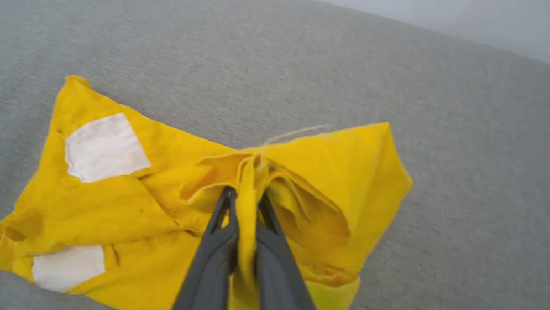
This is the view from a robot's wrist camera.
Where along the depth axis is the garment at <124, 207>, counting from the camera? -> approximately 219 mm
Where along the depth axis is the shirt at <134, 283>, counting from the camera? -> approximately 209 mm
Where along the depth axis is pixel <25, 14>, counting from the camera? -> approximately 328 mm
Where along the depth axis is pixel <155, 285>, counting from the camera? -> approximately 210 mm
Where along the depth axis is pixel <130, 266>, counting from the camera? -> approximately 215 mm
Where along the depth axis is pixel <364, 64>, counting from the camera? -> approximately 338 mm
